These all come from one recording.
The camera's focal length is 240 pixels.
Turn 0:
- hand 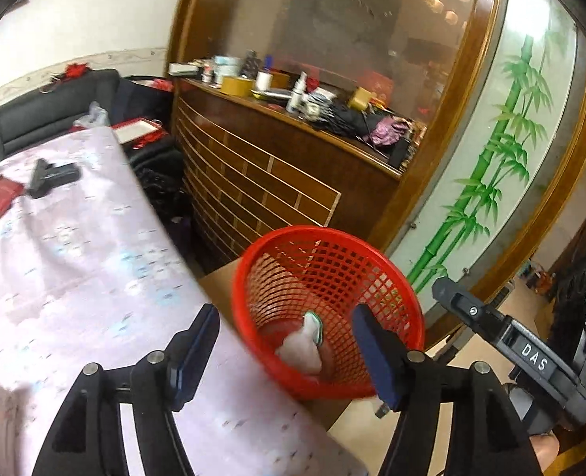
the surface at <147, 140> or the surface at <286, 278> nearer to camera It's the surface at <286, 278>.
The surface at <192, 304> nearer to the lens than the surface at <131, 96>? yes
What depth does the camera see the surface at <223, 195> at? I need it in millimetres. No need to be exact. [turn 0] The surface at <223, 195> sits about 826 mm away.
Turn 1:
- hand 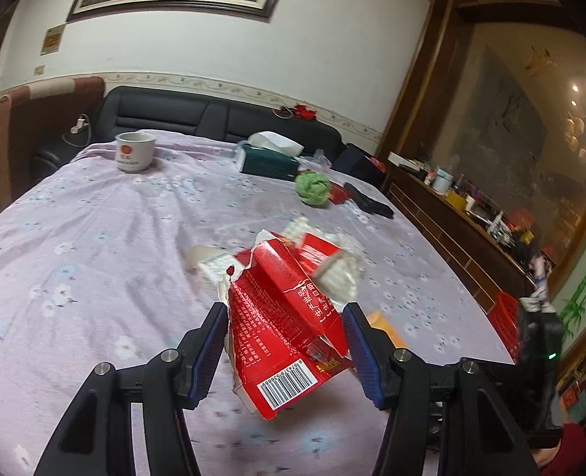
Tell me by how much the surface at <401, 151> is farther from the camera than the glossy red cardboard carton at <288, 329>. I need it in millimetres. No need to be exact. 1307 mm.
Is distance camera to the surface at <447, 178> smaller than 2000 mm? yes
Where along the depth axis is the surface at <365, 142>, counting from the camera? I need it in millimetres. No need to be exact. Somewhere near 1879 mm.
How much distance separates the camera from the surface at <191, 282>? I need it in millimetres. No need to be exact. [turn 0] The surface at <191, 282> sits about 244 mm away.
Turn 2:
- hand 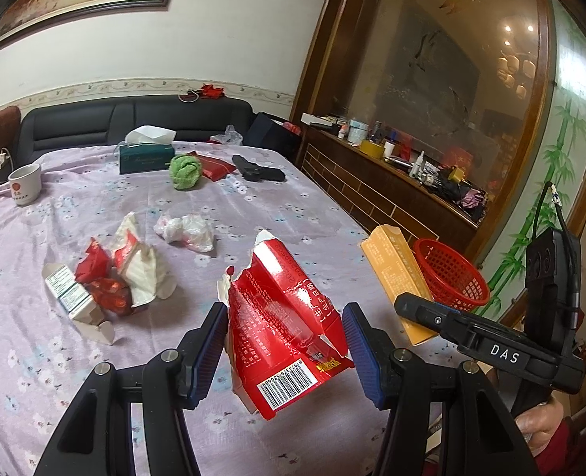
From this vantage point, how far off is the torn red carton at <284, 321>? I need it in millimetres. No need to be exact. 118 mm or so.
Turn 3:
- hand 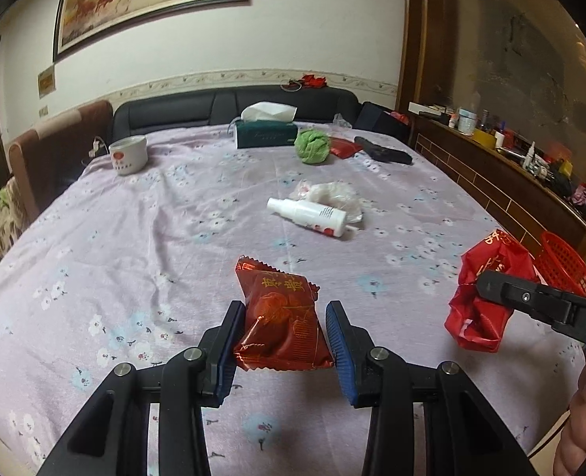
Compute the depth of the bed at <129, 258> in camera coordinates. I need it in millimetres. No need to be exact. The camera is 224 mm from the bed at <129, 258>.
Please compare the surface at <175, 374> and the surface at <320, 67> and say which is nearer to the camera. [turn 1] The surface at <175, 374>, I think.
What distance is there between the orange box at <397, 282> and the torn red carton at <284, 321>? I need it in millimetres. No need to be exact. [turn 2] It's about 117 mm.
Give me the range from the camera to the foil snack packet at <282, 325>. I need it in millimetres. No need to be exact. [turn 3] Somewhere near 97 mm.
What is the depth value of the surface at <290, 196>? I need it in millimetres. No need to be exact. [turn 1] Roughly 527 mm from the viewpoint.
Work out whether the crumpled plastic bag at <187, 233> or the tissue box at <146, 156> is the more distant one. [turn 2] the tissue box
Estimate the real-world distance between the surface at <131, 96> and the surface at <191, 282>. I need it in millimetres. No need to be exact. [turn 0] Approximately 1174 mm.
